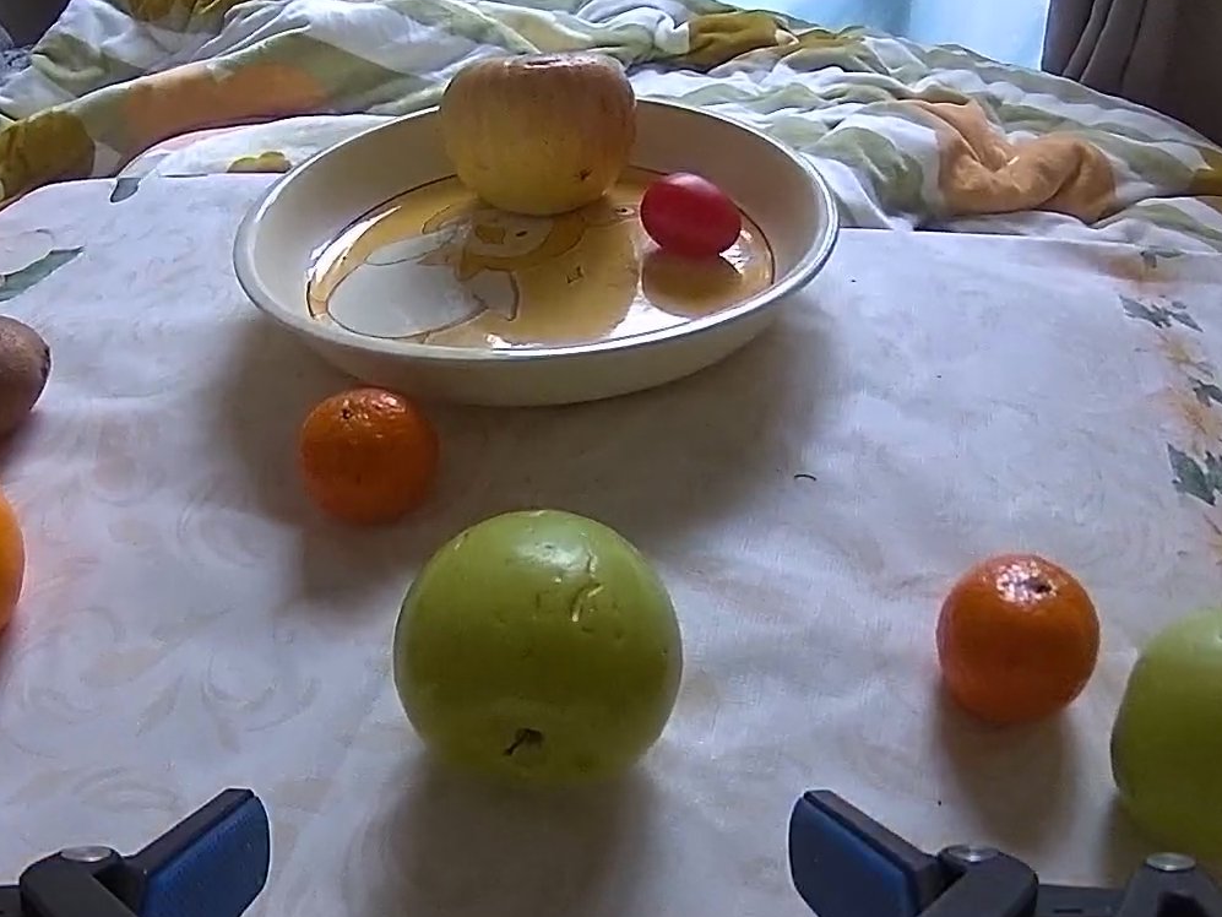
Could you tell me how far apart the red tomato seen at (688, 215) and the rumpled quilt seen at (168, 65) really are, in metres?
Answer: 0.969 m.
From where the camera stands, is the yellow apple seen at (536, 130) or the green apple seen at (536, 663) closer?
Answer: The green apple.
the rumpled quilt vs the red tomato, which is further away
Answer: The rumpled quilt.
